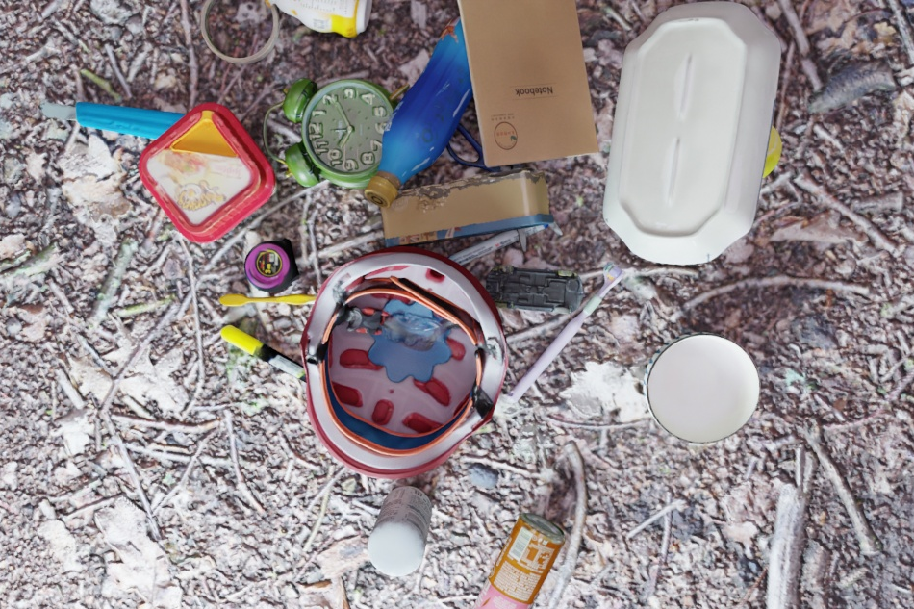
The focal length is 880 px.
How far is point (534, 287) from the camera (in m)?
0.945
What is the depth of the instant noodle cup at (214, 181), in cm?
92.8
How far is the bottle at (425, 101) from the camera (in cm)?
89.5
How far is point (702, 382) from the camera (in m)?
0.907
